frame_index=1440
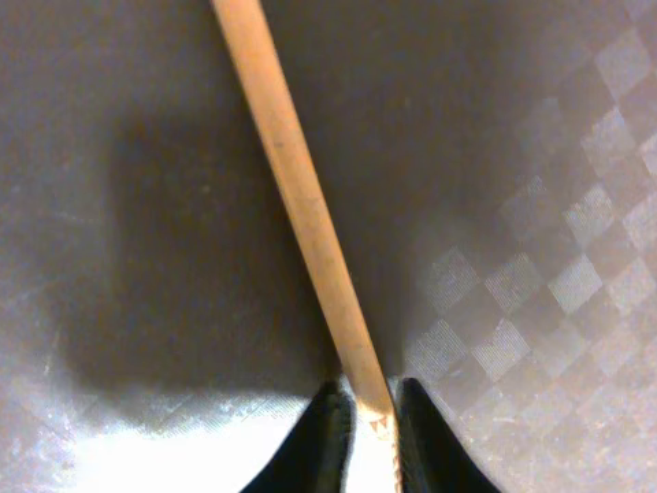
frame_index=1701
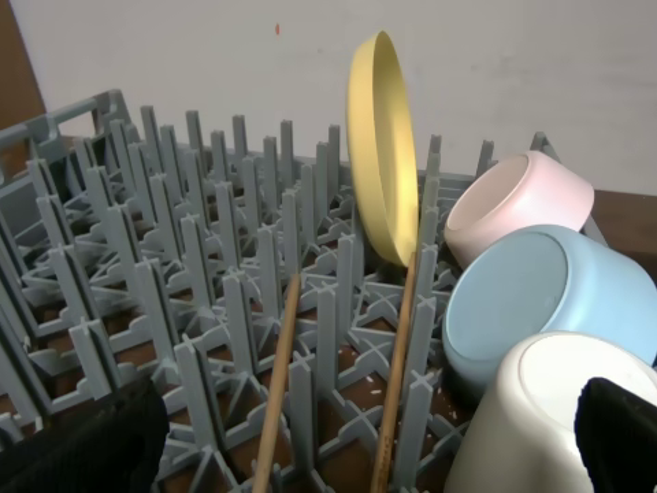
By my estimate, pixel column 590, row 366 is 141 millimeters from the camera.
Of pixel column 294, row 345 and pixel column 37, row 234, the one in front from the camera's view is pixel column 294, row 345.
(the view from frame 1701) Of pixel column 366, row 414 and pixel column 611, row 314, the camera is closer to pixel column 611, row 314.
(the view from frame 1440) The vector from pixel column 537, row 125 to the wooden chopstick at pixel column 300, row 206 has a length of 56 millimeters.
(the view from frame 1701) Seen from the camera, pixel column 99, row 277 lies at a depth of 371 millimeters.
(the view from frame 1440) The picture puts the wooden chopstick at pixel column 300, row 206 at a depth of 87 millimeters.
